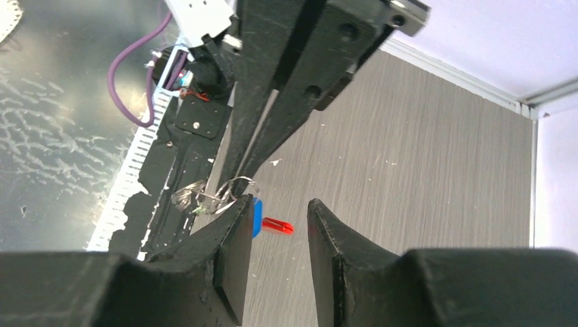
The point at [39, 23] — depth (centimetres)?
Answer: 45.3
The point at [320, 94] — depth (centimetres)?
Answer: 13.5
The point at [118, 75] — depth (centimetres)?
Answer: 47.2
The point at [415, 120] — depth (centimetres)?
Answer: 62.5
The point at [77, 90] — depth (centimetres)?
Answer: 45.0
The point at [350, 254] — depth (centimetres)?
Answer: 7.6
